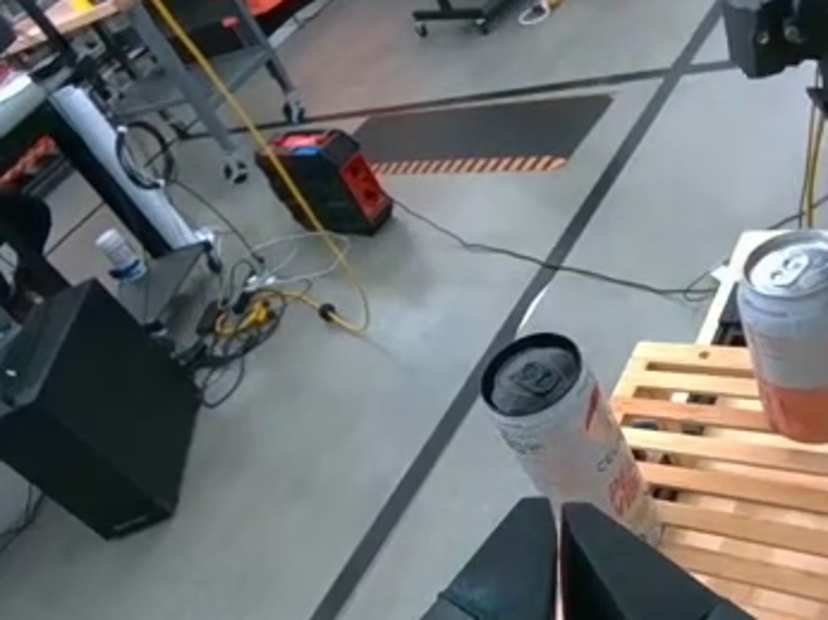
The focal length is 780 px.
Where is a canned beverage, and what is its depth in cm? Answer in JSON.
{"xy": [800, 293], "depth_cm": 40.7}
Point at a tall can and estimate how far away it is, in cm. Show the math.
Location: (539, 388)
Endpoints: (528, 471), (618, 426)
Apparent size = sqrt((618 - 528)**2 + (471 - 426)**2) = 101 px
True size ~ 5.2 cm
Depth = focal length * true size / apparent size = 780 * 5.2 / 101 = 40.2 cm
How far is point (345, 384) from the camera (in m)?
2.513
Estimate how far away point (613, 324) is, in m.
2.188
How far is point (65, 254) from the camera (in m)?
3.838
